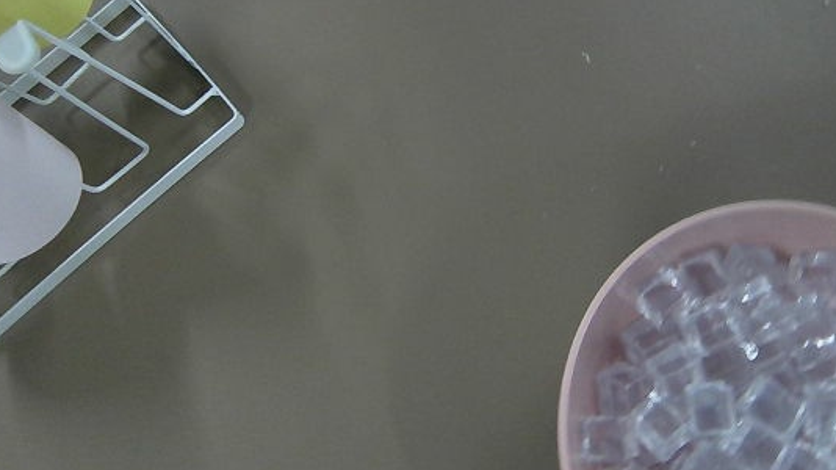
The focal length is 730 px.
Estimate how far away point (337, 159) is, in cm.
46.5
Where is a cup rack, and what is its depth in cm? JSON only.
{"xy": [154, 118], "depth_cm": 48.7}
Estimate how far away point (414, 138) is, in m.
0.46
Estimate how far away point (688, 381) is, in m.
0.35
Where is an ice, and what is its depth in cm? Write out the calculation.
Pixel: (709, 400)
Endpoints: (708, 383), (713, 436)
Size in pixels = √((713 - 708)² + (436 - 383)²) = 53 px
Physical size ≈ 2.4 cm
Distance = focal length × physical size / size in pixels = 730 × 2.4 / 53 = 33.1 cm
